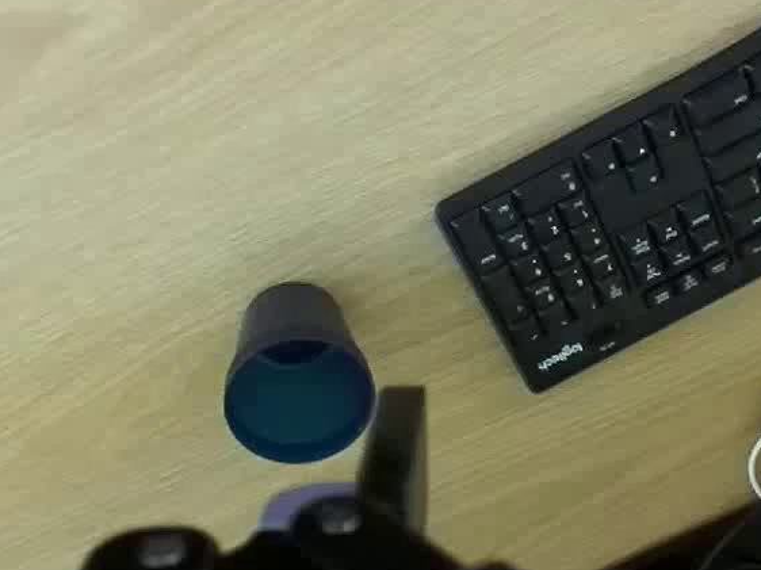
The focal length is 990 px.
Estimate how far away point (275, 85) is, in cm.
50.8
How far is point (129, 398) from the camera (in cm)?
57.0
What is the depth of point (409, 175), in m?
0.548
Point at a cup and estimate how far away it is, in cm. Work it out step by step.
Location: (299, 374)
Opposite edges: (299, 282), (299, 463)
Apparent span = 463 - 282 = 181 px
Real span: about 10.0 cm
Depth = focal length * real span / apparent span = 990 * 10.0 / 181 = 54.7 cm
